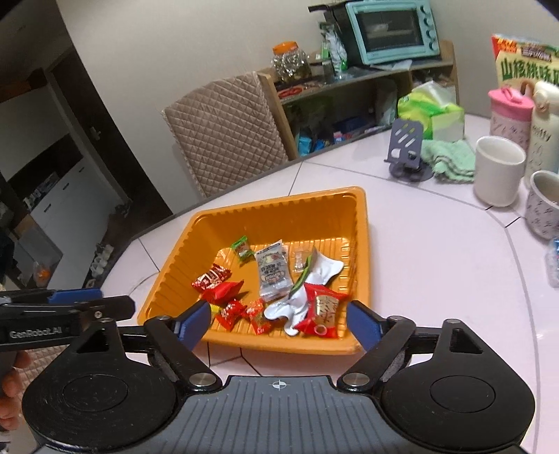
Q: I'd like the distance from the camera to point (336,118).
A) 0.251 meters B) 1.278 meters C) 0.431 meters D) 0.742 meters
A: B) 1.278 meters
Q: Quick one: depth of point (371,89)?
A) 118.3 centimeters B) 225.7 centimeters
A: A) 118.3 centimeters
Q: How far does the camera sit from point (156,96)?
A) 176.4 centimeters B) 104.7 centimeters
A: B) 104.7 centimeters
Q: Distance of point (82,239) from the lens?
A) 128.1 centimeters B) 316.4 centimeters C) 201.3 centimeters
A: C) 201.3 centimeters
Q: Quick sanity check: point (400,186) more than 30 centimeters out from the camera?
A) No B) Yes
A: B) Yes
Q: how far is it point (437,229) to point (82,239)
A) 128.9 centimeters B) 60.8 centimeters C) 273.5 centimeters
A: C) 273.5 centimeters
